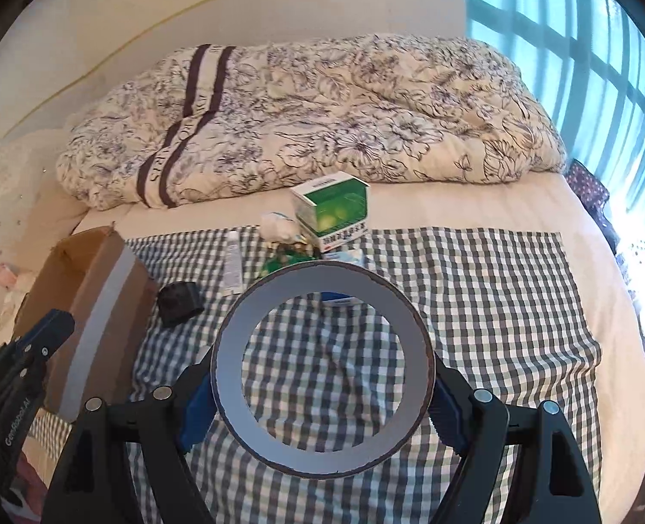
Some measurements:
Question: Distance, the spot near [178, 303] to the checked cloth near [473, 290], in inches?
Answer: 16.0

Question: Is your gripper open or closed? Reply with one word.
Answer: Open

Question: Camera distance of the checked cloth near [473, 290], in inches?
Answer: 12.1

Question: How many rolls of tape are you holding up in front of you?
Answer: There is one roll of tape.

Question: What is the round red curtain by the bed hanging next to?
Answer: The curtain is blue-green, not red or round.

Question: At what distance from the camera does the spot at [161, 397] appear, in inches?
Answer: 2.6

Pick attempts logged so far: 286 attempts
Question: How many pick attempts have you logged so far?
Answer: I have logged 286 pick attempts so far.

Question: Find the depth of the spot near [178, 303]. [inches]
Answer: 13.2

